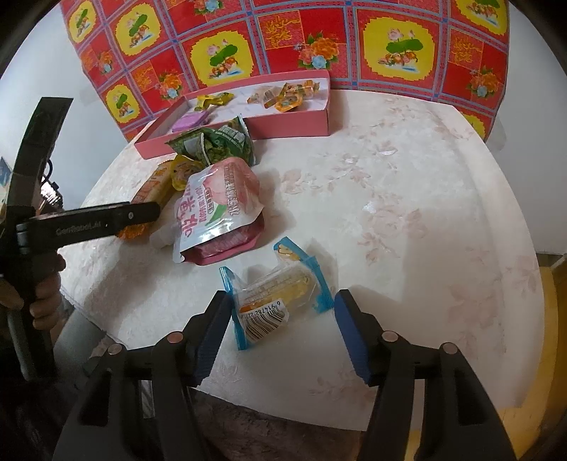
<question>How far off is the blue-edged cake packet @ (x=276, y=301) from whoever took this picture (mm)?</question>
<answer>Somewhere near 116 mm.</answer>
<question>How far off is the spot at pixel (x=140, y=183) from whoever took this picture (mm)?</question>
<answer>Somewhere near 239 mm.</answer>
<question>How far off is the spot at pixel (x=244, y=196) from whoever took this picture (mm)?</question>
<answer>Somewhere near 141 mm.</answer>
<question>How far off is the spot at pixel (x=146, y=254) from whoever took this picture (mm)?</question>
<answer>Somewhere near 171 mm.</answer>
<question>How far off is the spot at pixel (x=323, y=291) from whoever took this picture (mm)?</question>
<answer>Somewhere near 122 mm.</answer>
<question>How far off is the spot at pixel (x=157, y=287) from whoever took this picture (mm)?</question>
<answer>Somewhere near 150 mm.</answer>
